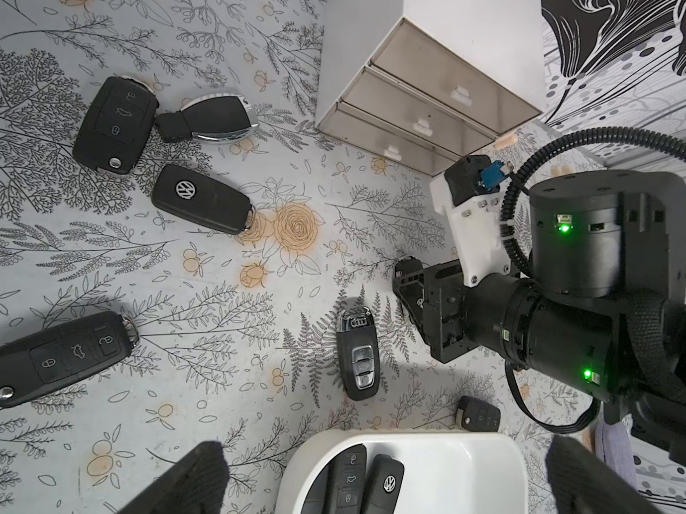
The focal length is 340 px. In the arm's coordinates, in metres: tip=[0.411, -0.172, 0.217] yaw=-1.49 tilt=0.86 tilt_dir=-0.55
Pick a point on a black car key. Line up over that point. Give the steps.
Black car key: pixel (42, 363)
Going straight down, the gripper lands at: (232, 376)
Error right in the image ≈ -0.106 m
Error up in the image ≈ 0.016 m
Image right, in the arm's axes = (cos(yaw), sin(yaw)) = (cos(-1.49), sin(-1.49)) = (0.081, -0.997)
Image up, in the arm's axes = (-sin(yaw), cos(yaw)) = (0.997, 0.081)
Move = error right * image right + error up * image up = -0.106 * (0.081, -0.997) + 0.016 * (0.997, 0.081) = (0.007, 0.107) m
New position = tip + move = (0.411, -0.172) + (0.007, 0.107) = (0.418, -0.065) m
Distance to move = sqrt(0.007^2 + 0.107^2) = 0.107 m
Lined up before the move (within 0.02 m)? 0.107 >= 0.02, so no
